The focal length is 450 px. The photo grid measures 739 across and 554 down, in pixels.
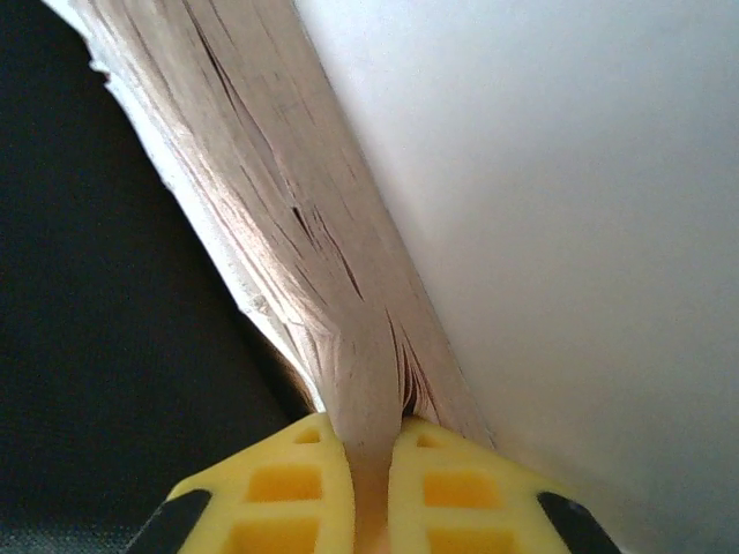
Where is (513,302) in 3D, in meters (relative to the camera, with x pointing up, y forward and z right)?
(-0.004, 0.066, 0.021)

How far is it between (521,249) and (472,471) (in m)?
0.036

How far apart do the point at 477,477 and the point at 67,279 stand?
11.5cm

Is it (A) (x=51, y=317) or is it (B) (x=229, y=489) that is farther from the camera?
(A) (x=51, y=317)

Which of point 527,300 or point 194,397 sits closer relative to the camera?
point 527,300

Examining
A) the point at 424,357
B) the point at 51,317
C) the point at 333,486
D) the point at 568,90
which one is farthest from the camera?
the point at 51,317

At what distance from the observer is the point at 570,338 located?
2.38 inches

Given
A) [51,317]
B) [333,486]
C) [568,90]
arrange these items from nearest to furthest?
[568,90], [333,486], [51,317]

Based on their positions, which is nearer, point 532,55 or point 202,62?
point 532,55

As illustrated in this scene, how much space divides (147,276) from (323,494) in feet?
0.295

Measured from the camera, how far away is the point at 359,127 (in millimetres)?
75

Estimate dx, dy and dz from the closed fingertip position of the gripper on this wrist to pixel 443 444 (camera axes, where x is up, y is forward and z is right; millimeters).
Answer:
(5, -17, 12)

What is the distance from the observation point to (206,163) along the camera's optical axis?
0.254 feet

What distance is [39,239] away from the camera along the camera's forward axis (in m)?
0.123

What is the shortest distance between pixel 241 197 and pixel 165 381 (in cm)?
6.9

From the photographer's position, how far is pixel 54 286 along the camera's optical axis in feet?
0.396

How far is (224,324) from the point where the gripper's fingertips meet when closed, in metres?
0.059

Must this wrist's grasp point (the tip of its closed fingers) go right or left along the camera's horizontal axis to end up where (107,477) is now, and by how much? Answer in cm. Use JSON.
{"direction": "left", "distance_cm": 6.5}

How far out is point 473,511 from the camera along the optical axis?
0.058m

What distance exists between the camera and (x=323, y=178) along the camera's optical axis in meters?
0.078

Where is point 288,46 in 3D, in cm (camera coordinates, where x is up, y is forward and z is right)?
(3.8, 7.5, -1.3)

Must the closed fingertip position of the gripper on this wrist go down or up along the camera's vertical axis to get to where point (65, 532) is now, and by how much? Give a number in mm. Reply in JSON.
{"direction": "down", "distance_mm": 26}

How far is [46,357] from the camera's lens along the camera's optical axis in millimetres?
115

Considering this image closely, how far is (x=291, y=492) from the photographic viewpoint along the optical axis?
0.072 metres

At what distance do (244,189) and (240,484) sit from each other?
46 millimetres

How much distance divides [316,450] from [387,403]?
1.5cm

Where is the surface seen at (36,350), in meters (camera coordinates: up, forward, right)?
(-0.019, 0.115, -0.085)
